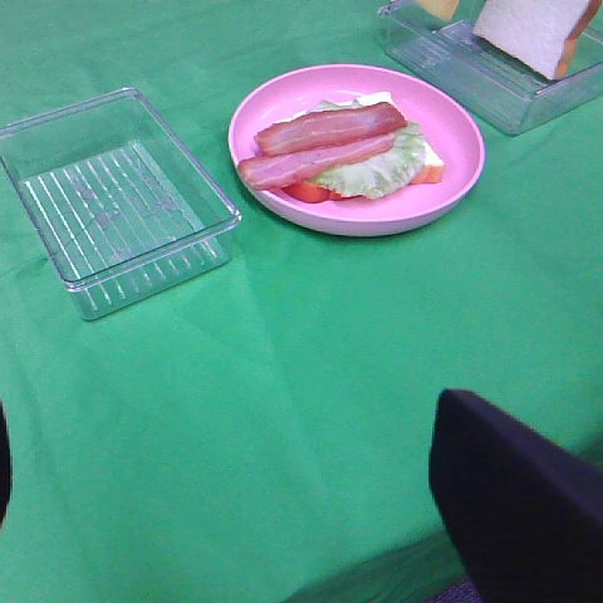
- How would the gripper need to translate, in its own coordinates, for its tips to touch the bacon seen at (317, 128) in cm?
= right 8.9; up 0.1; forward 42.8
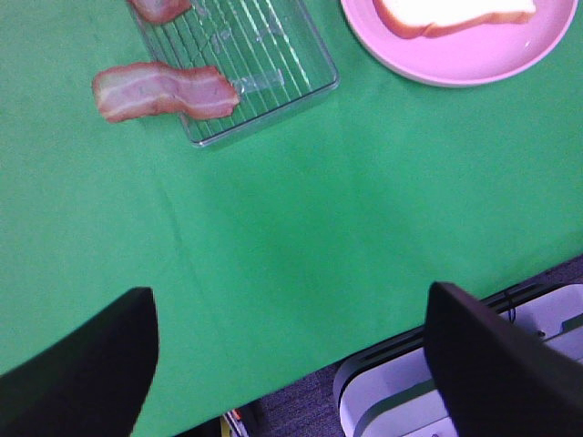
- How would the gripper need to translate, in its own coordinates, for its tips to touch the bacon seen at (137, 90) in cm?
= left 11.2; up 2.7; forward 25.0
